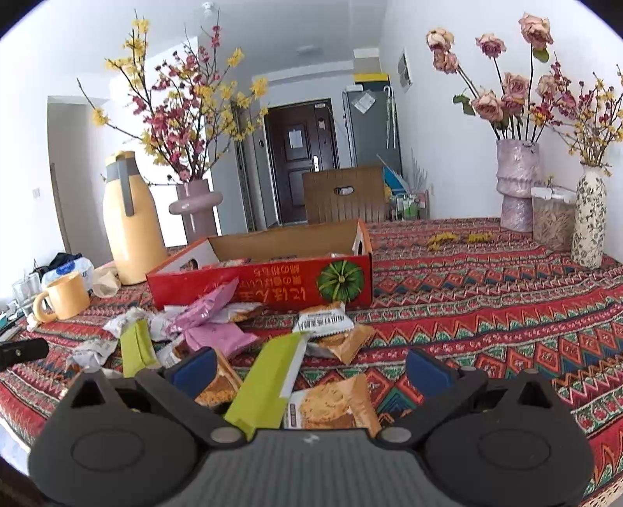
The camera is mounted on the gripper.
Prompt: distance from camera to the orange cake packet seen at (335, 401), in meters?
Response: Roughly 0.198 m from the viewpoint.

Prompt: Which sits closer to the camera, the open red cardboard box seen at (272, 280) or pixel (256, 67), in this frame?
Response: The open red cardboard box seen at (272, 280).

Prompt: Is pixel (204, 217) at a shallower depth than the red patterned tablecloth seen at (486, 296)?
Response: No

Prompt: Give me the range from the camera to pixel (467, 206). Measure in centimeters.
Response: Around 128.8 cm.

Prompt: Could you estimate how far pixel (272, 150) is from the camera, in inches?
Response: 181.1 in.

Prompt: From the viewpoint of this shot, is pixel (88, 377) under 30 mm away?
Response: No

